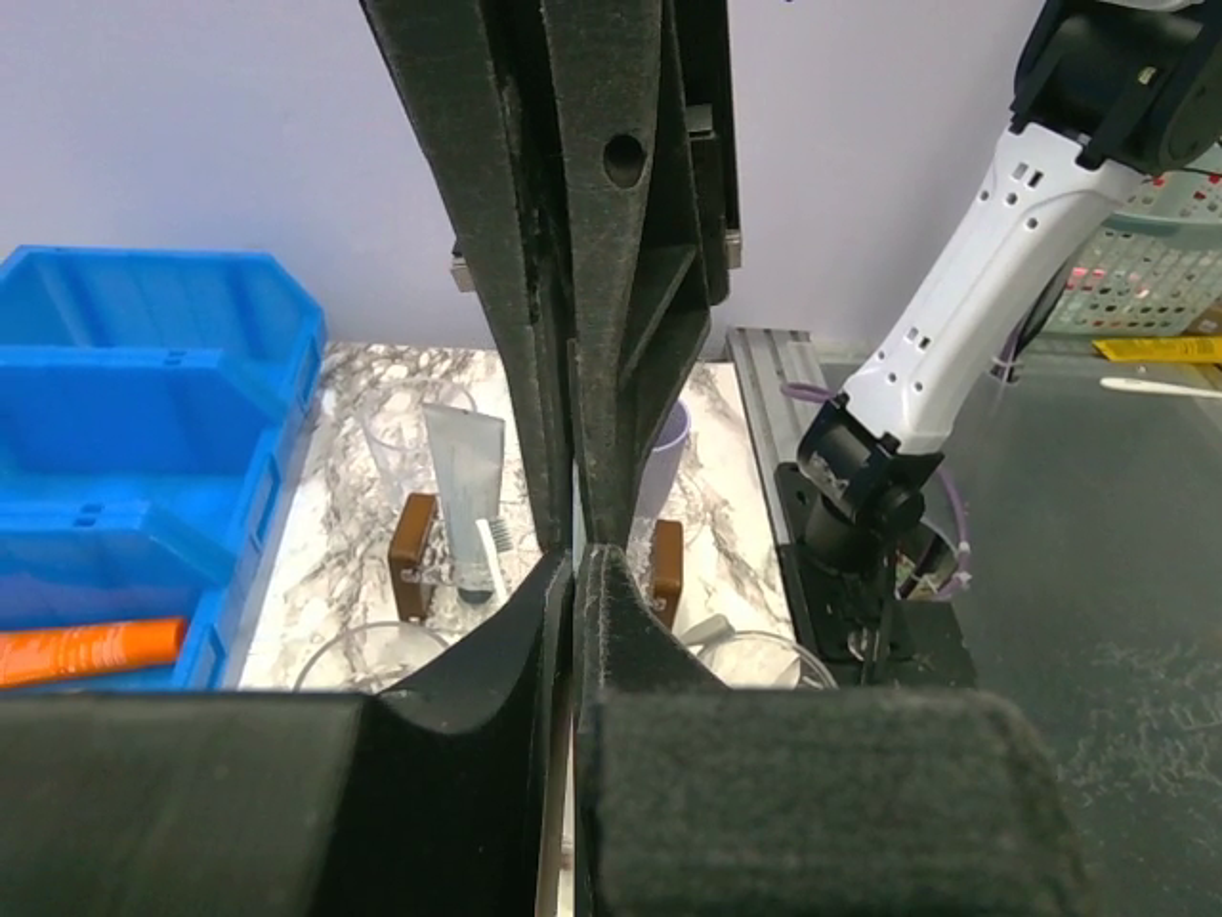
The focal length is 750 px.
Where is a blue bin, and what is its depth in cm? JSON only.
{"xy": [159, 371], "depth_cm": 53.1}
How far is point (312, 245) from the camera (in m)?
0.726
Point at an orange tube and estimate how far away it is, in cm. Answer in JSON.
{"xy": [58, 654], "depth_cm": 46.1}
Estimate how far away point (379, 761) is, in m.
0.033
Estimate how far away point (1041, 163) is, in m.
0.388
